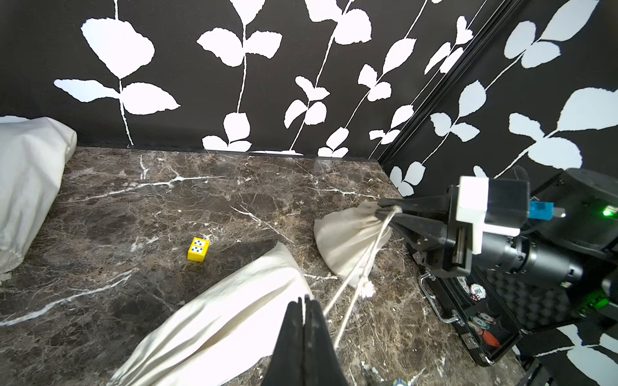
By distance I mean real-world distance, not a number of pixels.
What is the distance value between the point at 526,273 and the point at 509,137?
1.901ft

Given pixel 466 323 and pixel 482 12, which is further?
pixel 482 12

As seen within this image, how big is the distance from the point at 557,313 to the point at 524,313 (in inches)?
2.68

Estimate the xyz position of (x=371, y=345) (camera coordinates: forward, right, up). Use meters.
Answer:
(0.439, 0.137, -0.301)

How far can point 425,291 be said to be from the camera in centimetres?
57.7

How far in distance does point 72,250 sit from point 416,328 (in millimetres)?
685

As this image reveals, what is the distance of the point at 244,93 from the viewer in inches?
21.41

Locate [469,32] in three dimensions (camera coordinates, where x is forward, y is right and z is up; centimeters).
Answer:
(65.6, 50.5, 43.9)

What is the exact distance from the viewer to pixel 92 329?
0.300 meters

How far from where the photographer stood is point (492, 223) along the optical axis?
7.35 inches

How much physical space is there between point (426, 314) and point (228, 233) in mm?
517

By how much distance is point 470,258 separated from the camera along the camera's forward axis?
232 millimetres

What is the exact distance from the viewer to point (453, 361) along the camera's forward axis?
488 mm

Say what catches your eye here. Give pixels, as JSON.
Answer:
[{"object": "soil bag", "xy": [344, 247]}]

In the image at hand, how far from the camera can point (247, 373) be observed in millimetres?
336

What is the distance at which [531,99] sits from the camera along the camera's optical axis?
0.591 meters

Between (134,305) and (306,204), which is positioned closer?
(134,305)

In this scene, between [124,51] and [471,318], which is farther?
[471,318]
